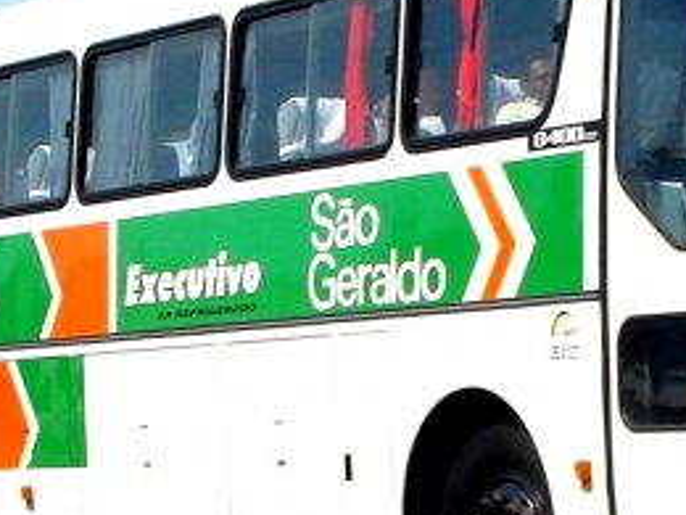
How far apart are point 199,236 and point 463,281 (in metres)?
2.57

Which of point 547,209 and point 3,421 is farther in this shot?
point 3,421

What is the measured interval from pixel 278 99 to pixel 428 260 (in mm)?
1804

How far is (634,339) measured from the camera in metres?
13.5

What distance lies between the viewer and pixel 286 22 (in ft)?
53.8

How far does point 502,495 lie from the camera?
1440 centimetres

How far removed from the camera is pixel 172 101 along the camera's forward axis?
17.3 m

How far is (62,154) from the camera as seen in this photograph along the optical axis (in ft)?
60.6

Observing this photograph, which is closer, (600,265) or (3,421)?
(600,265)

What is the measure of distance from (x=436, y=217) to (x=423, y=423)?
0.97 metres

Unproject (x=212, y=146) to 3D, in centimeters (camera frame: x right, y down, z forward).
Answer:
(-69, -58, 1687)

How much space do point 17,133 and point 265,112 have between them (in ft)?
10.0

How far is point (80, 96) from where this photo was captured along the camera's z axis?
18330 mm

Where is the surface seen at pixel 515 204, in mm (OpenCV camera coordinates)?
(770, -235, 14247)

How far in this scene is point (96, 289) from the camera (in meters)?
17.9

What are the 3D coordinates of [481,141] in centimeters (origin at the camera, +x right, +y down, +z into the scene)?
(63, -53, 1456)

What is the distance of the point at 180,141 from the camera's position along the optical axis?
17.2 m

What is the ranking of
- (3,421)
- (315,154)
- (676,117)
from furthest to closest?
(3,421) > (315,154) > (676,117)

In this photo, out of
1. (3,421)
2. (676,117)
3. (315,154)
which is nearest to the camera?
(676,117)

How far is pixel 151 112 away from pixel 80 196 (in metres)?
0.86

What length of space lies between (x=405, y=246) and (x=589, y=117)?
1.63 meters

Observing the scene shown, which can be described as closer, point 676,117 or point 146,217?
point 676,117

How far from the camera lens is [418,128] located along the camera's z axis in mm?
15079
